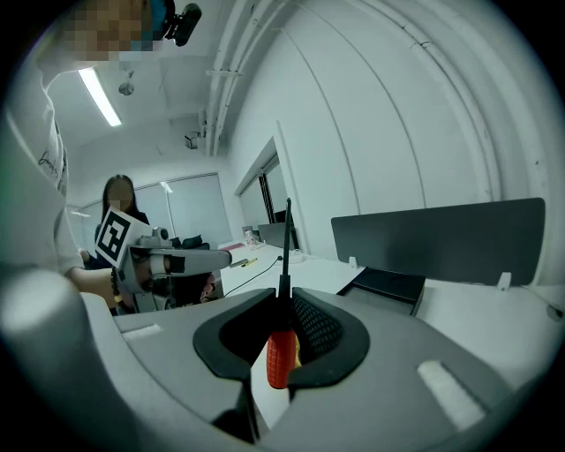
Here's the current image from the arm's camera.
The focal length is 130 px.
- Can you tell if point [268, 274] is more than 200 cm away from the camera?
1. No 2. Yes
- 1
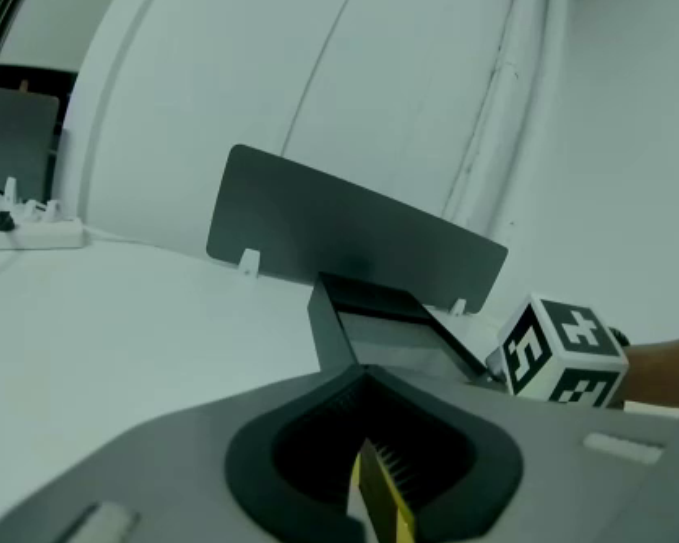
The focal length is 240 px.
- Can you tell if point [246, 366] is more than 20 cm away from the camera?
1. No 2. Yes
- 2
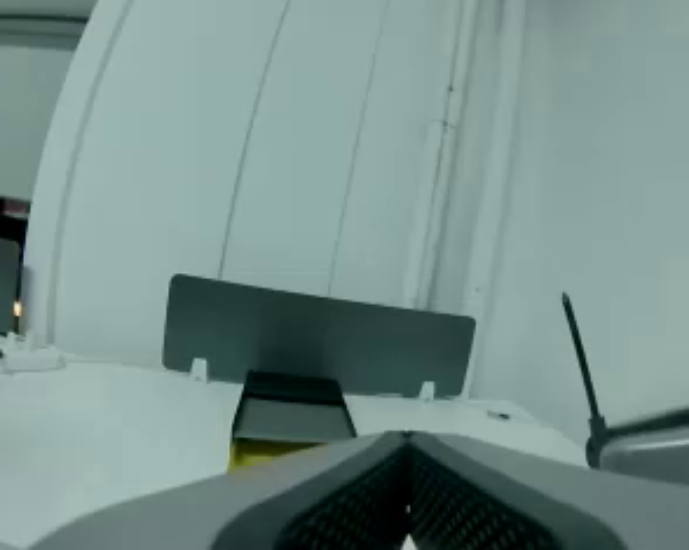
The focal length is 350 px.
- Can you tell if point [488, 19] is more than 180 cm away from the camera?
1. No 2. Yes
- 1
